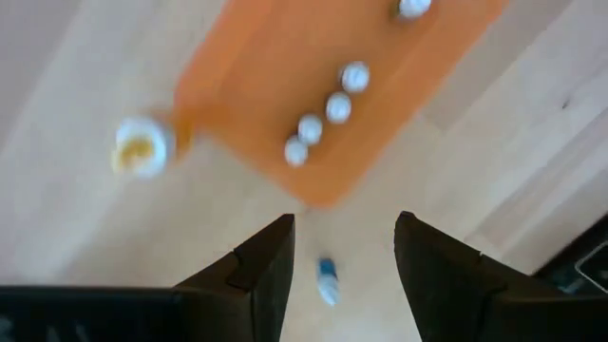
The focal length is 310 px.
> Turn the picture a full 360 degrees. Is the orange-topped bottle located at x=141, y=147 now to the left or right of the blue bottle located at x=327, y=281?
left
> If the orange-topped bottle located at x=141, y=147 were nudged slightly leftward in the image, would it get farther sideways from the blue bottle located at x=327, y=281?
yes
